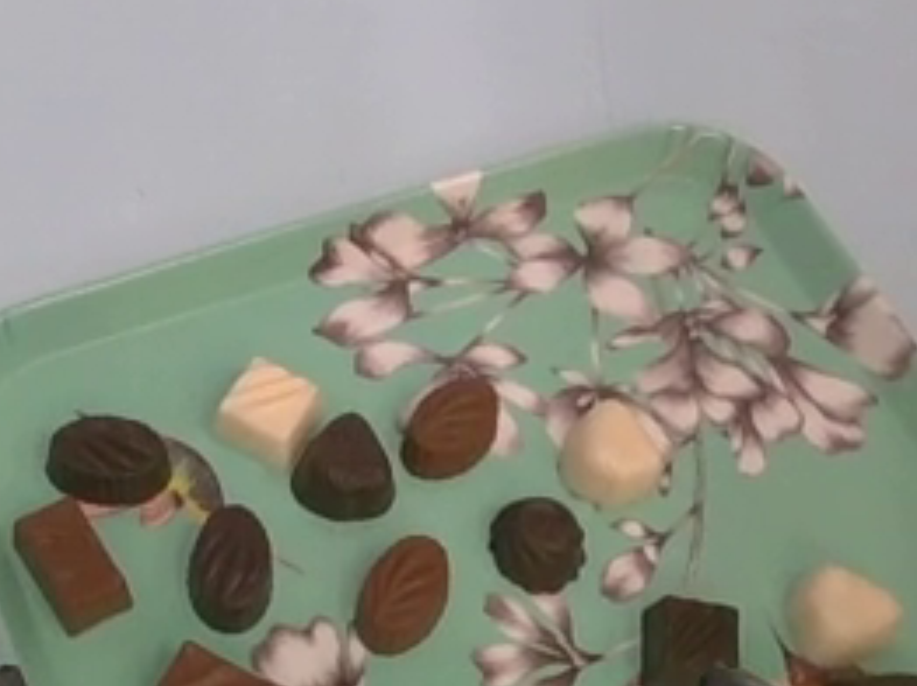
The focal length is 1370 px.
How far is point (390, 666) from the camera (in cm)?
38.8
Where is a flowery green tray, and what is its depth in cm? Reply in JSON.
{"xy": [656, 267], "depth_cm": 47.1}
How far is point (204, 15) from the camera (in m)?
0.51
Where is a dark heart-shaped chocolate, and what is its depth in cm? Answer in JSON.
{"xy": [344, 477], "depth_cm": 40.0}
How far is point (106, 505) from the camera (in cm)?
40.0
